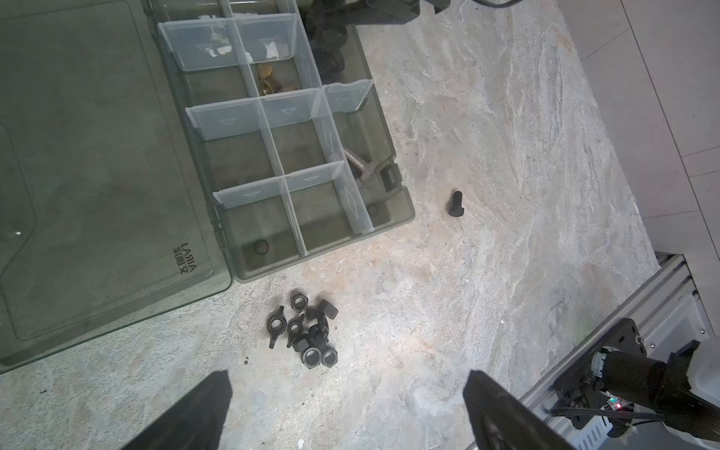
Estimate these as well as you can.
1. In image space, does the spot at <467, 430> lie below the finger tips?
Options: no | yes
yes
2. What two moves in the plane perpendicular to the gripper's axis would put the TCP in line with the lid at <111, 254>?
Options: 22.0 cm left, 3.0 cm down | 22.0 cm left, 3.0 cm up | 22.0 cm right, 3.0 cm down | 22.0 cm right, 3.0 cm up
22.0 cm left, 3.0 cm down
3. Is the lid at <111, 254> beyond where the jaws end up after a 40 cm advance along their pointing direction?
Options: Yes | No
No
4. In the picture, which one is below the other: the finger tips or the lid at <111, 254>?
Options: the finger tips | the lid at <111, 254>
the finger tips
